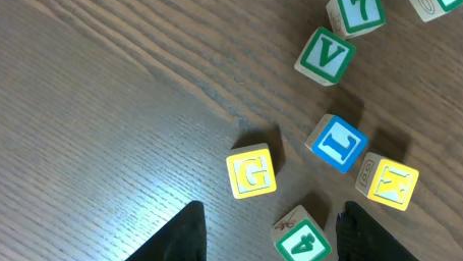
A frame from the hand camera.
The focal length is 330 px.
how far till the fingertips are even with the yellow block at [396, 177]
[centimeters] No need to be exact. Number only. 11
How far is the yellow block at [396, 177] laterally from where the fingertips are? [centimeters] No need to be exact. Number only. Positive means right. 9
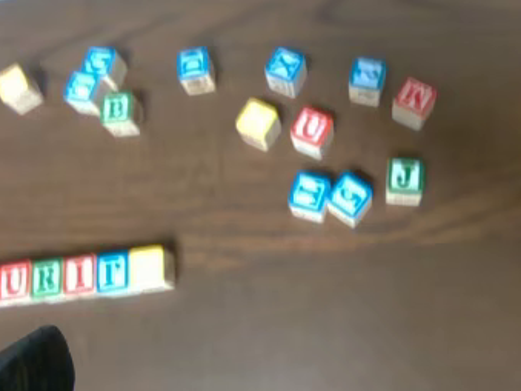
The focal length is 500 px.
how far till the fingertips are even with the green cube at [406, 168]
[centimeters] No need to be exact. Number only. 33
How far is the green cube at [406, 168] laterally from where the fingertips are? [centimeters] No need to be exact. Number only. Count right as positive. 8
